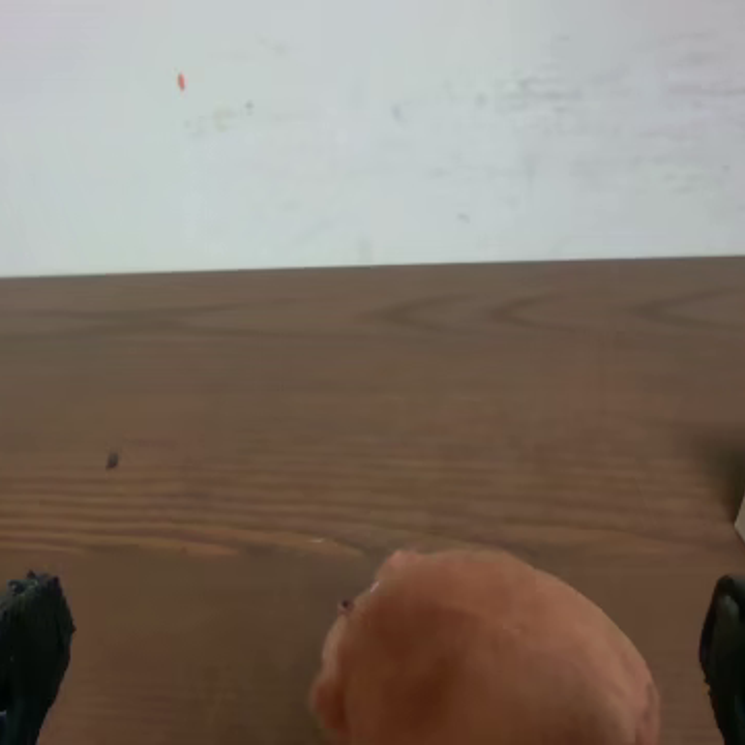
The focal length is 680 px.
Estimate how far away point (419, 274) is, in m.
0.602
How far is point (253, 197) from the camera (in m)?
0.593
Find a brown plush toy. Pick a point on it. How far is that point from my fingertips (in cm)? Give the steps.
Where the fingertips would meet: pixel (368, 611), depth: about 9.5 cm
Brown plush toy: pixel (479, 659), depth: about 18.9 cm
Forward = object depth - fingertip depth = 18.9 - 9.5 = 9.4 cm
Right of the fingertips: about 3.0 cm
Down from the fingertips: about 4.7 cm
Total distance = sqrt(forward^2 + right^2 + down^2) = sqrt(9.4^2 + 3.0^2 + 4.7^2) = 10.9 cm
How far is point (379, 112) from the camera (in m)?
0.550
